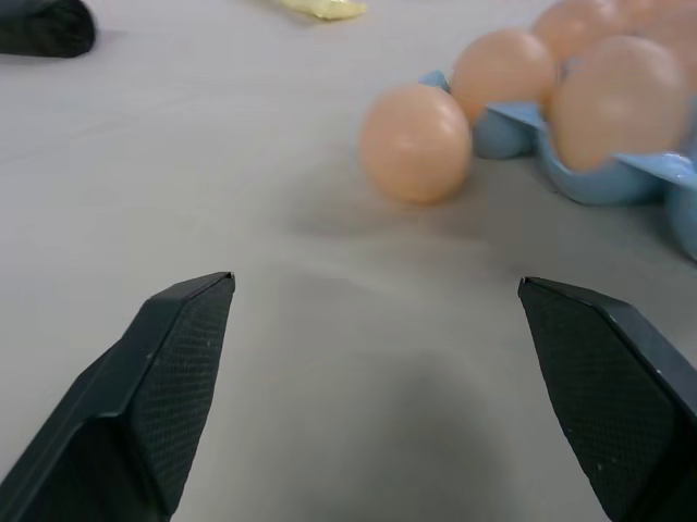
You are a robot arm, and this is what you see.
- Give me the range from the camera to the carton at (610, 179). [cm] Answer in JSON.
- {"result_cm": 13.5}
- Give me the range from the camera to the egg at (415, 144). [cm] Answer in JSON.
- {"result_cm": 13.9}
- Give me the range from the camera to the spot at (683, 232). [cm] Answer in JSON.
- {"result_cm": 12.7}
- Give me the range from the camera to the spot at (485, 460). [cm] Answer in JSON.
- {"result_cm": 9.5}
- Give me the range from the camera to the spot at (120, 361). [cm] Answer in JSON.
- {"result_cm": 6.2}
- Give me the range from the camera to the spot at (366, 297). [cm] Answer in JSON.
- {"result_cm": 13.2}
